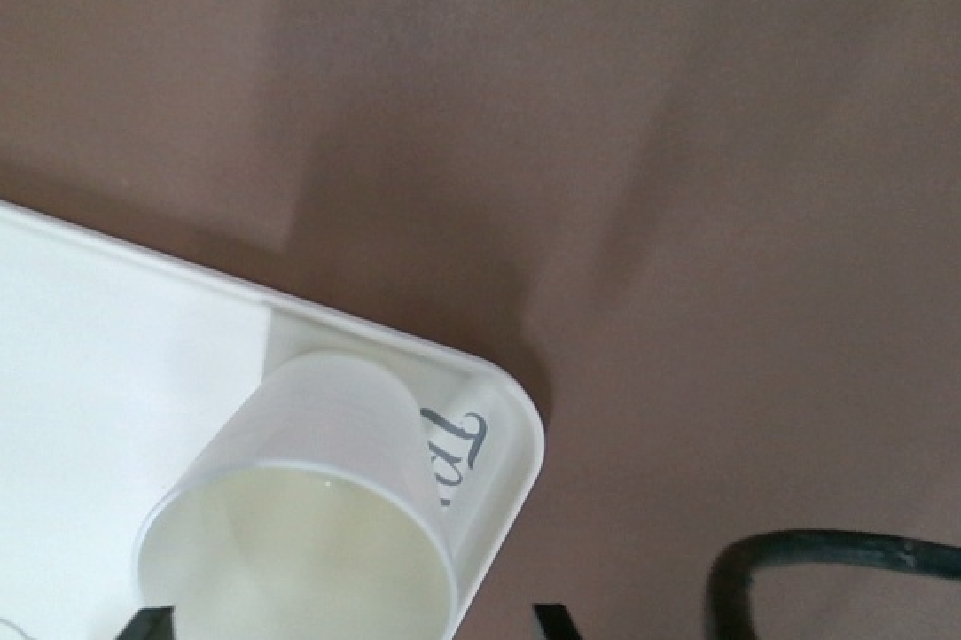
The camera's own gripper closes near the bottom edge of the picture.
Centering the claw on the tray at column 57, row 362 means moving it 10.3 centimeters left and 5.5 centimeters up.
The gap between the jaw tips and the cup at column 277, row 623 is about 3.6 centimeters.
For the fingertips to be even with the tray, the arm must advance 7.3 centimeters.
